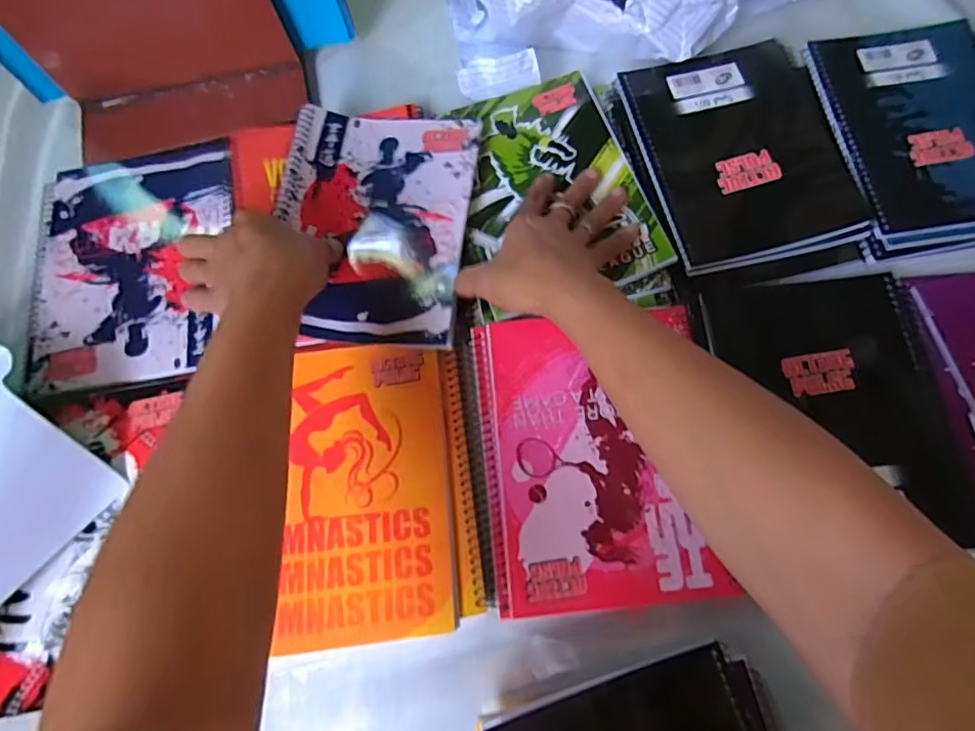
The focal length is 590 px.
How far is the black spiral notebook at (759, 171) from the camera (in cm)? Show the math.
Opposite edges: (710, 55), (783, 259)
True span ≈ 17.8 cm
Apparent span = √((783 − 710)² + (259 − 55)²) = 217 px
Distance = focal length × true span ÷ apparent span = 590 × 17.8 ÷ 217 = 48.4 cm
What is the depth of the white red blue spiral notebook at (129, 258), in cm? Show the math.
Opposite edges: (132, 159), (132, 386)
True span ≈ 18.1 cm
Apparent span = 386 − 159 = 227 px
Distance = focal length × true span ÷ apparent span = 590 × 18.1 ÷ 227 = 47.0 cm
